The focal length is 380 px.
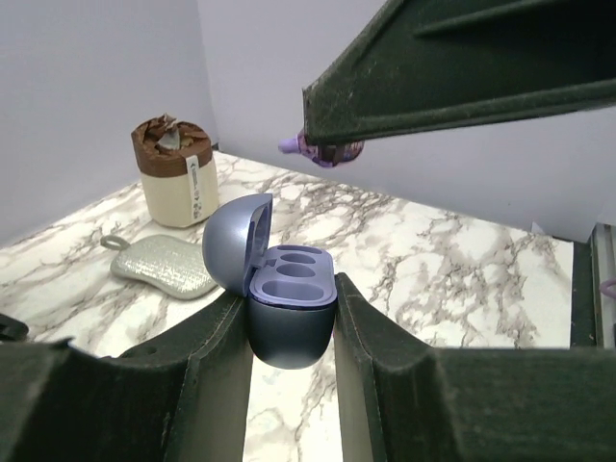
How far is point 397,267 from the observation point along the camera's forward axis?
49.4 cm

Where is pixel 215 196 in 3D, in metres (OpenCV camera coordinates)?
(-0.149, -0.061, 0.589)

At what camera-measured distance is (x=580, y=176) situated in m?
0.532

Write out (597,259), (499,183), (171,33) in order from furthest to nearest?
(171,33) > (499,183) > (597,259)

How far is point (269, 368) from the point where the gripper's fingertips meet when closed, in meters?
0.251

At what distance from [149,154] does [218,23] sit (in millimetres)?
360

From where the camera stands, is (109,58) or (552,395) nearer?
(552,395)

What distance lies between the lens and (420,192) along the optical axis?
26.37 inches

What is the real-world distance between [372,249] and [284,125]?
0.355 metres

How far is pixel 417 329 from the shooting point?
409 mm

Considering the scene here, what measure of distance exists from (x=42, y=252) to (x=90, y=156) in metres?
0.184

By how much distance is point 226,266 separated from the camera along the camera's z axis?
105 millimetres

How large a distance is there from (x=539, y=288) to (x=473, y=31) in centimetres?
45.5

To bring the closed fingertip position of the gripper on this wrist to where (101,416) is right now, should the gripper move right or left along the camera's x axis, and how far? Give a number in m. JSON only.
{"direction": "left", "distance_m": 0.019}

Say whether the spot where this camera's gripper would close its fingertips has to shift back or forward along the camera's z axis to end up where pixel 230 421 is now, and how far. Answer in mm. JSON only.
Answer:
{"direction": "back", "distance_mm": 51}

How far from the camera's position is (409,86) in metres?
0.097

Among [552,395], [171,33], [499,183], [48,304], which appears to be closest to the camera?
[552,395]

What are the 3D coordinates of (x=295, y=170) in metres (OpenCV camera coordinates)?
(-0.032, -0.134, 0.781)

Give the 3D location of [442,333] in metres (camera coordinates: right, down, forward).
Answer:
(0.142, 0.105, 0.404)

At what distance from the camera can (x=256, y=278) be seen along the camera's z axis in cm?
11.7

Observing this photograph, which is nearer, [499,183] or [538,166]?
[538,166]

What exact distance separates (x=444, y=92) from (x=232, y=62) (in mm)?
734

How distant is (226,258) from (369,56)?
6.5 centimetres

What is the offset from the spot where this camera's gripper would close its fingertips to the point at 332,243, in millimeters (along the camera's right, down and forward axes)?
(38, -7, 389)

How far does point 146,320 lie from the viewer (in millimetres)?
422

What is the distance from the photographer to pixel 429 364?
0.126 ft
